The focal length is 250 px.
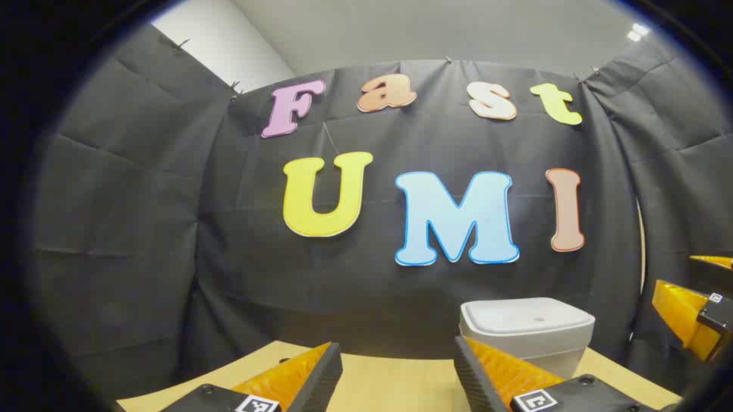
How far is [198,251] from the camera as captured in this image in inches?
38.02

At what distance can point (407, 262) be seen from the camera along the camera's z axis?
775 millimetres

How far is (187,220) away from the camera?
95.7 cm

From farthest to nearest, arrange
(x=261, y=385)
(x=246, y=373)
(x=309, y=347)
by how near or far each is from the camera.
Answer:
(x=309, y=347)
(x=246, y=373)
(x=261, y=385)

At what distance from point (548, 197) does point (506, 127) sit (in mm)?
381

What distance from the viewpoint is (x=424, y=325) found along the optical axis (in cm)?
71.7

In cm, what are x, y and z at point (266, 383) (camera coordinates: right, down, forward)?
(-5.2, 9.3, 7.9)

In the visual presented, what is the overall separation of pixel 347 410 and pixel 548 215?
3.188 feet

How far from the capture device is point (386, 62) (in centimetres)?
109.6

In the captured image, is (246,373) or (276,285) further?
(276,285)

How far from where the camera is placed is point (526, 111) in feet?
2.829

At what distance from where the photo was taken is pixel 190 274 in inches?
35.96

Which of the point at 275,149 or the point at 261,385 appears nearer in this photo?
the point at 261,385

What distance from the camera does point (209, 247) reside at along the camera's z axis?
96.4 centimetres

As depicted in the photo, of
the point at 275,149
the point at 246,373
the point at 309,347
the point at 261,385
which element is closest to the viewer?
the point at 261,385

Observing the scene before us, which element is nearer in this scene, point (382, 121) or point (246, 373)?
point (246, 373)

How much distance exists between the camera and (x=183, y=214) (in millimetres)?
941

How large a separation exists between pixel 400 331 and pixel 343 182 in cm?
65.5

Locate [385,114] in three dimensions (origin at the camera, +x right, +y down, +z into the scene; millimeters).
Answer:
(71, -456, 987)

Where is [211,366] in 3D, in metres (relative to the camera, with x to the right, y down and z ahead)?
(-0.897, 0.925, 0.836)

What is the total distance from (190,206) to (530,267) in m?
1.502

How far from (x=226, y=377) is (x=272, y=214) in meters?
0.726

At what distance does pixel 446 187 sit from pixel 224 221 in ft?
3.141
